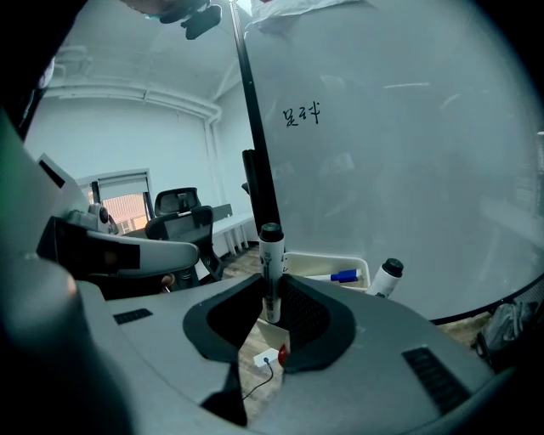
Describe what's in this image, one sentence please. A wide-angle gripper view shows a marker held between black fingertips in front of a whiteboard with some handwriting, with an office chair and a window in the background.
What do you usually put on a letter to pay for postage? A stamp
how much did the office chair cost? Can't tell from the photo.
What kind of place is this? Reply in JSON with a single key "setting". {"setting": "office-like room"}
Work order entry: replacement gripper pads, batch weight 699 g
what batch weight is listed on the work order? 699 g
Let me know the depth of the whiteboard marker seen at (x=272, y=271). Report lengths in centimetres. Roughly is fine. approximately 9 cm
Which of pixel (x=276, y=296) or pixel (x=227, y=221) is the shorter distance from the camera? pixel (x=276, y=296)
